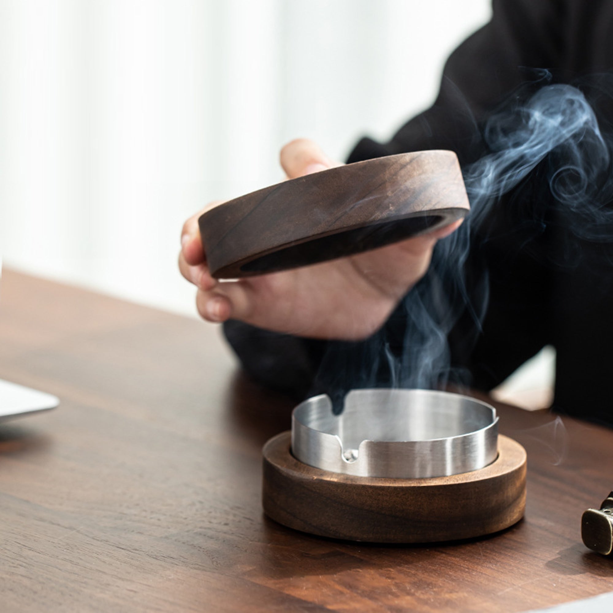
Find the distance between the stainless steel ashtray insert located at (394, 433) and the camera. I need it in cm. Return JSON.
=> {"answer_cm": 61.1}
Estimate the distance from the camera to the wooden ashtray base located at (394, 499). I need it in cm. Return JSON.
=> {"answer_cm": 52.2}
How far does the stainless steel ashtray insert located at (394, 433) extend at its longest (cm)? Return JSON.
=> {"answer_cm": 9.8}
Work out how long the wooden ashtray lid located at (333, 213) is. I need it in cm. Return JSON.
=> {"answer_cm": 11.8}
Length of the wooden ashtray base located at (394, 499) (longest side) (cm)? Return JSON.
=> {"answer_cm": 11.2}
